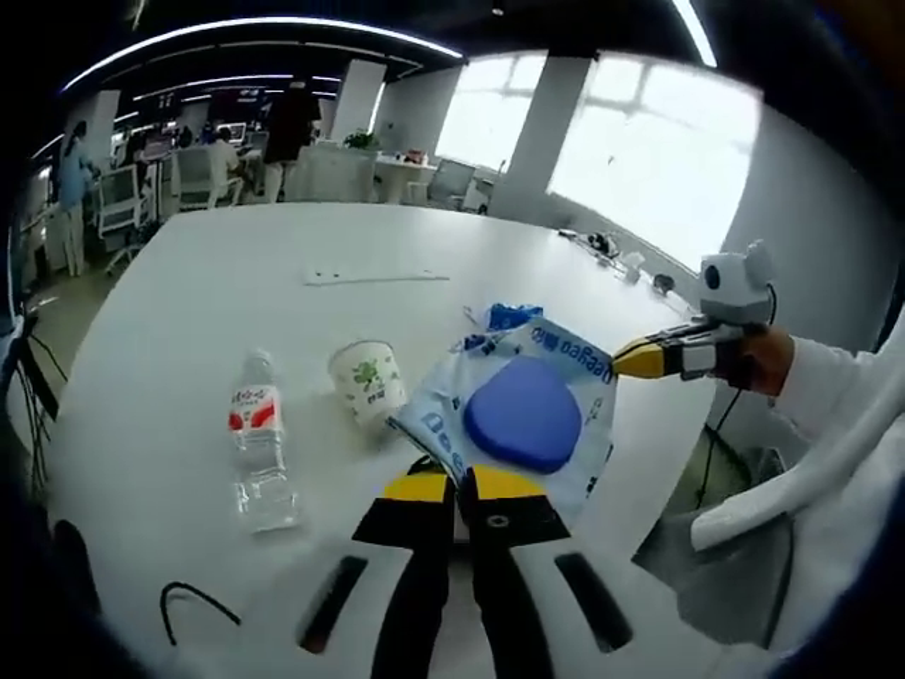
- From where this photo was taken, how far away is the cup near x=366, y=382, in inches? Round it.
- The depth is 10 inches.
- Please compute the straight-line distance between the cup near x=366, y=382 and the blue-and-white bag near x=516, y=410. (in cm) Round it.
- Around 15 centimeters, point to point.
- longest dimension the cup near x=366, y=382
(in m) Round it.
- My estimate is 0.09 meters.
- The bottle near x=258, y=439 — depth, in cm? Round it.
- Close to 18 centimeters.
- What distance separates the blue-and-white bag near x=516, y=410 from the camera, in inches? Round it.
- Its depth is about 7 inches.
